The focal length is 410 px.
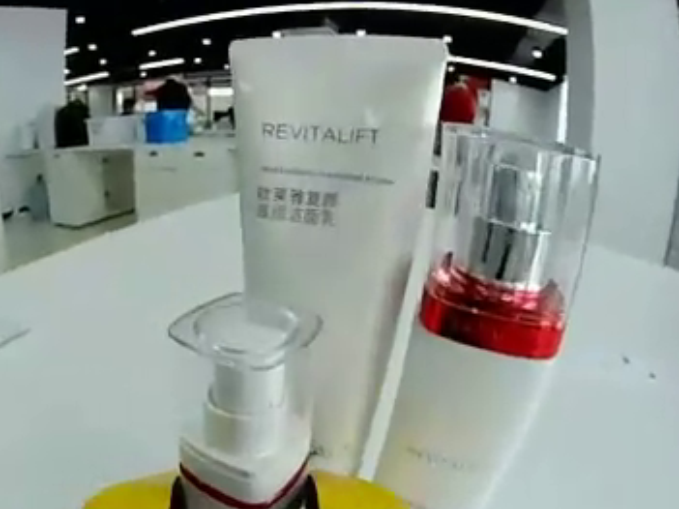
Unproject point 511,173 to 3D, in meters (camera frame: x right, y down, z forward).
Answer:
(0.040, -0.019, 0.088)

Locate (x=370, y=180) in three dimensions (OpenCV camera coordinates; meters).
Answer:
(0.008, -0.018, 0.098)

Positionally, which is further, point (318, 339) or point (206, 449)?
point (318, 339)

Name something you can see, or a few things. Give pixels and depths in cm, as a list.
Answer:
- small pump bottle [244,480]: 7.8 cm
- tall white tube [333,239]: 10.1 cm
- white bottle [486,353]: 8.7 cm

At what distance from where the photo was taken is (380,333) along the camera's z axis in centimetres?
10.6

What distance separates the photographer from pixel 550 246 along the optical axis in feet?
0.281

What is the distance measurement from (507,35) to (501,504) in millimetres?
6082

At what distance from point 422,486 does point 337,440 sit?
0.101 feet

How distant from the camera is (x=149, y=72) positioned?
483.3 cm

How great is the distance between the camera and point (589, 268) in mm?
618

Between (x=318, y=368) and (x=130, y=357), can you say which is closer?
(x=318, y=368)

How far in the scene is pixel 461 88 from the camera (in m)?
3.714

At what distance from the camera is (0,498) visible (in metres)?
0.117

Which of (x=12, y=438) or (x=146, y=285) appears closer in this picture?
(x=12, y=438)

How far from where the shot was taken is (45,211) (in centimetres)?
318.5

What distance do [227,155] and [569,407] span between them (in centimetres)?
243.4

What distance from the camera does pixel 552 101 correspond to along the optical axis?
4770 mm

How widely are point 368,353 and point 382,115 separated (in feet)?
0.198
